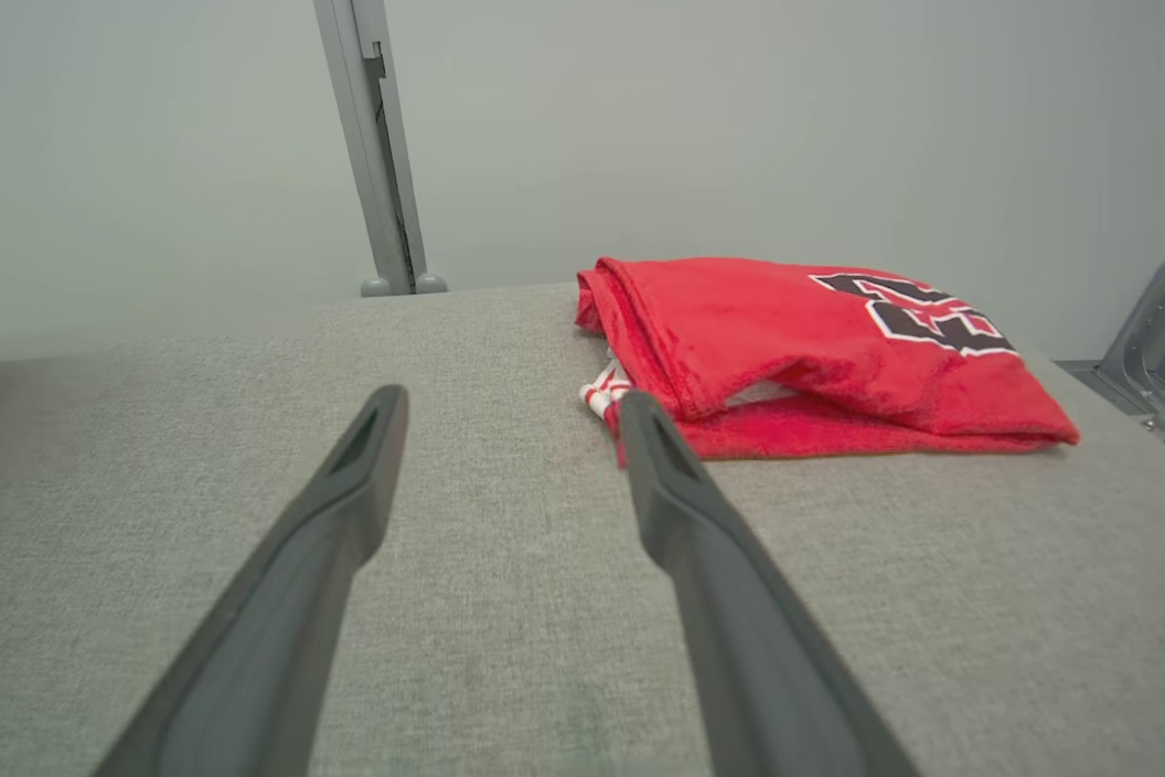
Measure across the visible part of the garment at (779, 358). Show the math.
Real span ≈ 19.1 cm
Endpoints: (616, 358), (1019, 358)
Span in the image = 1019 - 616 = 403 px
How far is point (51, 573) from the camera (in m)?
0.20
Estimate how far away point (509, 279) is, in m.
0.68
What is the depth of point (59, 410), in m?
0.29
